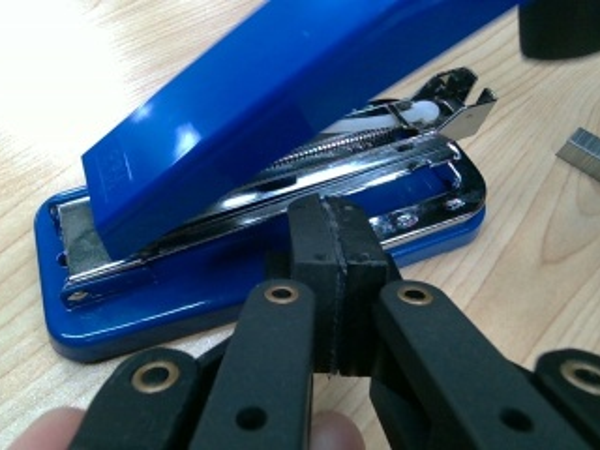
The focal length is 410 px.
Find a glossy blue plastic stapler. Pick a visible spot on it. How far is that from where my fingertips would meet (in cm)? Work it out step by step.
Where the fingertips would meet: pixel (316, 252), depth: about 11.4 cm
Glossy blue plastic stapler: pixel (259, 134), depth: about 8.0 cm
Forward = object depth - fingertip depth = 8.0 - 11.4 = -3.4 cm
Right of the fingertips: about -1.4 cm
Down from the fingertips: about -2.5 cm
Distance = sqrt(forward^2 + right^2 + down^2) = sqrt((-3.4)^2 + (-1.4)^2 + (-2.5)^2) = 4.4 cm
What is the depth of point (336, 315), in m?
0.071
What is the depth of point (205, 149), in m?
0.080
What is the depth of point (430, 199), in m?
0.125
